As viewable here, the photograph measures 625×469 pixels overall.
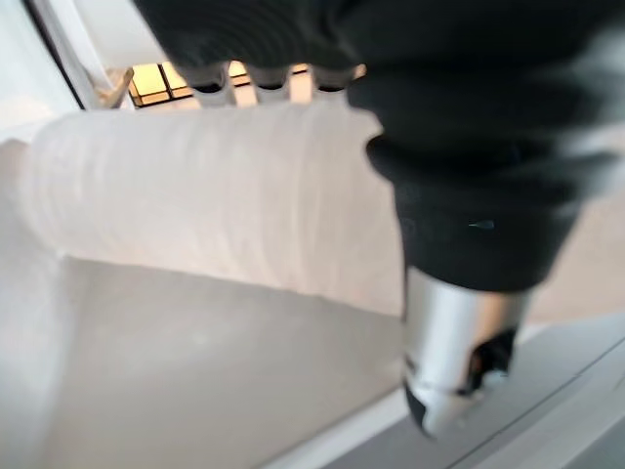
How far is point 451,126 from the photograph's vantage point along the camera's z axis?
0.167 feet

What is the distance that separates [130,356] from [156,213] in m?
0.101

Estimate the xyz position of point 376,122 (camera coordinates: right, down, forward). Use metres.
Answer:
(0.014, -0.033, 0.077)

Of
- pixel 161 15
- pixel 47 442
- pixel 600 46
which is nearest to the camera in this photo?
pixel 600 46

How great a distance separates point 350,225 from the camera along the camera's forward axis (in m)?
0.093

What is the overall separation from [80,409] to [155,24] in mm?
169

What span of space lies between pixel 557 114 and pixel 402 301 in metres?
0.057

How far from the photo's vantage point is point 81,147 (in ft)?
0.359

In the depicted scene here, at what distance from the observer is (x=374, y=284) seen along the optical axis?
0.322 feet

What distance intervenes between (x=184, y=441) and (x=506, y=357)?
15.1cm

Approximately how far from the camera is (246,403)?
0.545ft

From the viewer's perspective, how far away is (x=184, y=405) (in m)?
0.159

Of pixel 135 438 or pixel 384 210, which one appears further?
pixel 135 438

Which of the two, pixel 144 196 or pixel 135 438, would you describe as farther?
pixel 135 438

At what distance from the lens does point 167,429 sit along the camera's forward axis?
152 mm

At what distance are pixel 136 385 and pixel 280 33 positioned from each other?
0.561 feet

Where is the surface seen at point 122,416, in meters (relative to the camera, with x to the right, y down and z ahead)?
(-0.097, 0.081, 0.151)

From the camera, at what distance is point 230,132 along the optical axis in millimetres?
99

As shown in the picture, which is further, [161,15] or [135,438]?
[135,438]

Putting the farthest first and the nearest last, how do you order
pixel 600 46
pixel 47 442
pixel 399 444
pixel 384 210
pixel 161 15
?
pixel 399 444
pixel 47 442
pixel 384 210
pixel 161 15
pixel 600 46

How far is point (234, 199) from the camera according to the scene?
10.0 centimetres

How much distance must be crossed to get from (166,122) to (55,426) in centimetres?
14.9

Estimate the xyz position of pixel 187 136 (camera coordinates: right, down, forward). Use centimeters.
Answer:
(-4.4, -3.9, 10.2)
